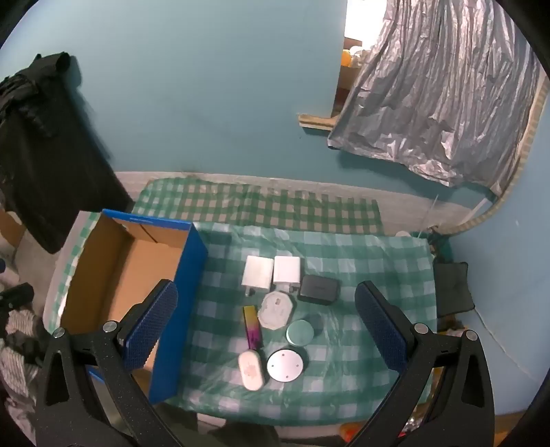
The distance between the camera and the surface at column 110, row 144 comes out to 79.4 centimetres.
Of the surface at column 196, row 309 and the surface at column 247, row 116, the lower depth value goes to the surface at column 196, row 309.
Of the two, the surface at column 133, row 113 and the surface at column 161, row 318, the one nearest the camera is the surface at column 161, row 318.
By my estimate, the surface at column 285, row 190 is 91.1 centimetres from the camera.
The range from the camera to the surface at column 165, row 359 is 24.3 centimetres.
The surface at column 165, row 359 lies at a distance from the surface at column 133, row 113 of about 85.6 centimetres.
